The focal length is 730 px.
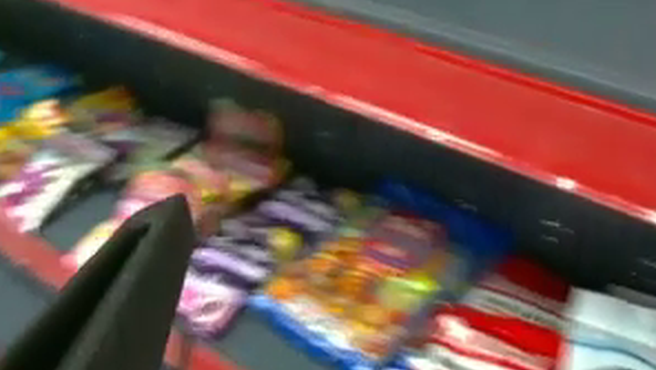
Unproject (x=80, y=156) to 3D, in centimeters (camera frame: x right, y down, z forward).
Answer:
(-31.0, -3.3, 98.6)

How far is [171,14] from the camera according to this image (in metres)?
0.436

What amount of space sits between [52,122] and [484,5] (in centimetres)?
85.7

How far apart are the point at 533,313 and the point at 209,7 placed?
465mm

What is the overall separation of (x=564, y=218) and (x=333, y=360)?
282mm

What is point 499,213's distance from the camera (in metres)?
0.802

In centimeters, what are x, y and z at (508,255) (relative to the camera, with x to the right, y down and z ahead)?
(20.6, 8.2, 80.3)

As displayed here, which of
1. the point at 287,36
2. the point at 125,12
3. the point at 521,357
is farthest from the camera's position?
the point at 521,357

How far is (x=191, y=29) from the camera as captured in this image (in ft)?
1.404

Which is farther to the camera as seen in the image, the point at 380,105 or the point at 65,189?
the point at 65,189

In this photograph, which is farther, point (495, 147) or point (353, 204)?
point (353, 204)

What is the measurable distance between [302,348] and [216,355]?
8.8cm

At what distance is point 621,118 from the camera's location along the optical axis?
0.283 metres

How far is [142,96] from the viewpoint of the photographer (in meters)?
1.154

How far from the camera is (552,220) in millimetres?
756

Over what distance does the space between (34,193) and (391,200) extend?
0.448m

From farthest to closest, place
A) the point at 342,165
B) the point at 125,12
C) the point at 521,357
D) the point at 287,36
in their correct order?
the point at 342,165
the point at 521,357
the point at 125,12
the point at 287,36

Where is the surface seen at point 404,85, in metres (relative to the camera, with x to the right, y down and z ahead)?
(0.037, -0.045, 0.344)

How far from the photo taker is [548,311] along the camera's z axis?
0.723 meters

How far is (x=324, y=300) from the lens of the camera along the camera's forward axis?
0.739 m

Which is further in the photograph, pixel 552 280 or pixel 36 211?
pixel 36 211

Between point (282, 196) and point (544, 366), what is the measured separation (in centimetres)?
40.5

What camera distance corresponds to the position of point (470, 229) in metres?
0.796
